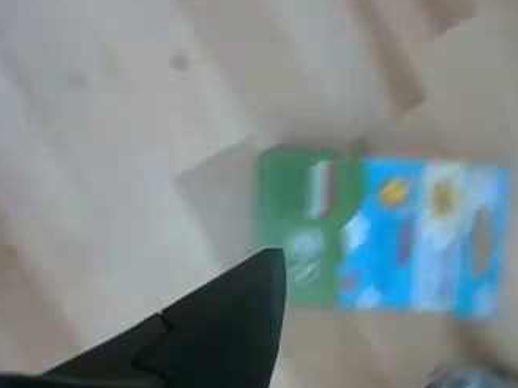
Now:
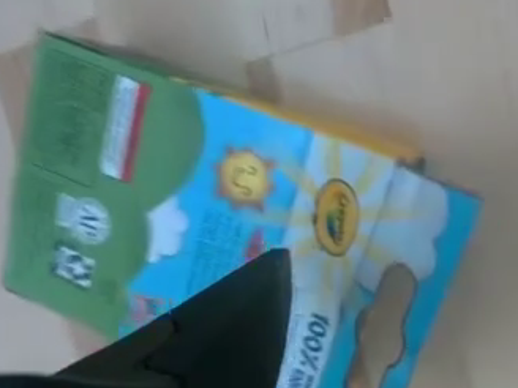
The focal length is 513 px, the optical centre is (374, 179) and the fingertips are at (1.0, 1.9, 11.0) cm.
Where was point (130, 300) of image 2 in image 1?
[341, 278]
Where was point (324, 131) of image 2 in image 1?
[425, 159]
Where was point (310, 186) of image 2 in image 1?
[429, 186]
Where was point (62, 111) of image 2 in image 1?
[282, 189]
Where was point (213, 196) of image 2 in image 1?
[380, 206]
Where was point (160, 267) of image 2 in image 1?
[356, 253]
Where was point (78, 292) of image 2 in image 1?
[310, 286]
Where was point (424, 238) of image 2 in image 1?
[491, 191]
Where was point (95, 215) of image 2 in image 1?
[308, 241]
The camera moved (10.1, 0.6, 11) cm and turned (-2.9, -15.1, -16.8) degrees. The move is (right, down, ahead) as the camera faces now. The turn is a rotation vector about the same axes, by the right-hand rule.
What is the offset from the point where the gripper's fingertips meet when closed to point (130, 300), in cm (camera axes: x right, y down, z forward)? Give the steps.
Same point in image 1: (341, 278)
Lens distortion: small
Corrected for the turn = (341, 278) rotated by (2.9, 15.1, 16.8) degrees = (452, 259)
Shift in x = 452 − 130 = 322 px
Pixels from centre = 452 − 374 = 78 px
Depth = (focal length × move right − pixels from centre × move ahead) / shift = (513 × 10.1 − 78 × 11) / 322 = (5181.3 − 858) / 322 = 4323.3 / 322 = 13.4 cm
Right of the camera = (x − centre x) × depth / focal length = (130 − 374) × 13.4 / 513 = -6.4 cm
Down from the camera = (y − centre y) × depth / focal length = (300 − 179) × 13.4 / 513 = 3.2 cm
Offset = (right, down, depth) − fingertips = (-6.4, 3.2, 13.4) − (1.0, 1.9, 11.0) = (-7.4, 1.3, 2.4) cm
Between the fingers? no
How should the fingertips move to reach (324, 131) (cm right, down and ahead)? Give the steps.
Same point in image 1: (425, 159)
Lens distortion: small
Corrected for the turn = (425, 159) rotated by (2.9, 15.1, 16.8) degrees = (575, 168)
Shift in x = 575 − 324 = 251 px
Pixels from centre = 575 − 374 = 201 px
Depth = (focal length × move right − pixels from centre × move ahead) / shift = (513 × 10.1 − 201 × 11) / 251 = (5181.3 − 2211) / 251 = 2970.3 / 251 = 11.8 cm
Right of the camera = (x − centre x) × depth / focal length = (324 − 374) × 11.8 / 513 = -1.2 cm
Down from the camera = (y − centre y) × depth / focal length = (131 − 179) × 11.8 / 513 = -1.1 cm
Offset = (right, down, depth) − fingertips = (-1.2, -1.1, 11.8) − (1.0, 1.9, 11.0) = (-2.2, -3.0, 0.8) cm
Between the fingers? no
